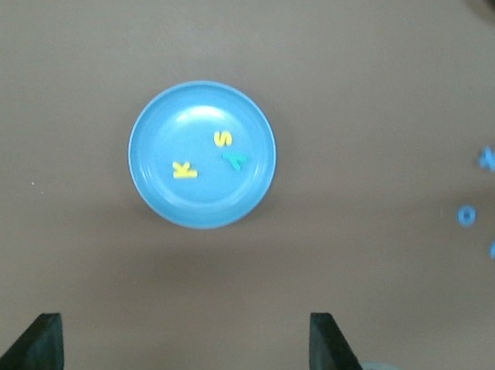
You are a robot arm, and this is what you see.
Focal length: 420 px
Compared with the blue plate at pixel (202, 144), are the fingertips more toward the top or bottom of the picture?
bottom
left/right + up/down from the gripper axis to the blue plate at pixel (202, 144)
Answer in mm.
6 to the left; 54 up
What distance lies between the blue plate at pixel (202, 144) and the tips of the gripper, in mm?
424
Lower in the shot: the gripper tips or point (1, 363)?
point (1, 363)
